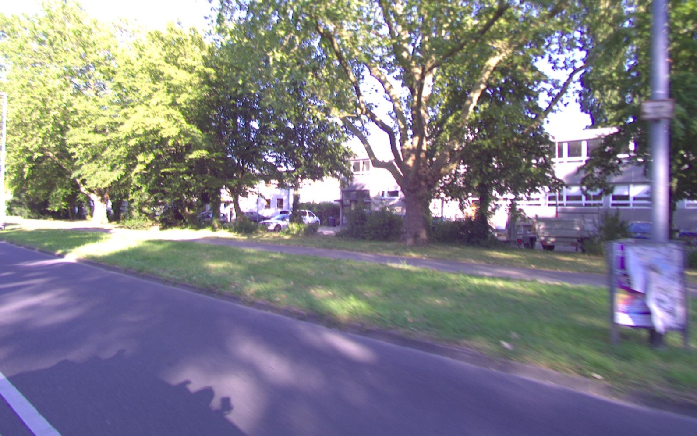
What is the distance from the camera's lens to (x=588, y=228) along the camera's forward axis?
18620 mm

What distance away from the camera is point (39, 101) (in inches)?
1167

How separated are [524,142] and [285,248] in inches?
409

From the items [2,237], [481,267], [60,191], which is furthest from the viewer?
[60,191]

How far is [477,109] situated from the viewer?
17.3 metres

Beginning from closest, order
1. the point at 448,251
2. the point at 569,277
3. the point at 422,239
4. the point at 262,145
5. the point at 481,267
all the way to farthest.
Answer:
1. the point at 569,277
2. the point at 481,267
3. the point at 448,251
4. the point at 422,239
5. the point at 262,145

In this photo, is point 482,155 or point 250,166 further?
point 250,166

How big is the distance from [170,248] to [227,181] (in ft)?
50.3

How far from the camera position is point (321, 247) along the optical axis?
1586 cm

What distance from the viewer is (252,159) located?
99.0 ft

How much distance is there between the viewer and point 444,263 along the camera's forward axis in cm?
1185

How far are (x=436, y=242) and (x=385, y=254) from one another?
4.24 m

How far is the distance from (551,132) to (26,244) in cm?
2123

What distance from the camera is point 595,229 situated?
777 inches

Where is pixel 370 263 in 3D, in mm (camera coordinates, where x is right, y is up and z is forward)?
(525, -1062, 10694)

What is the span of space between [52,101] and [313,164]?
19.6 m

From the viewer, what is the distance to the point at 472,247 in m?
16.6

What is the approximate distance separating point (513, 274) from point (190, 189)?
95.1 ft

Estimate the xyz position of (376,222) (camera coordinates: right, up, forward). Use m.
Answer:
(1.36, -0.22, 21.90)

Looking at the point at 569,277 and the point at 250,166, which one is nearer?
the point at 569,277

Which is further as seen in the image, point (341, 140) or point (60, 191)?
point (60, 191)

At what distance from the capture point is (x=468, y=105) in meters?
21.0

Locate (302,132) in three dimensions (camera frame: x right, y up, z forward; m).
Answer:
(-2.76, 5.01, 26.10)
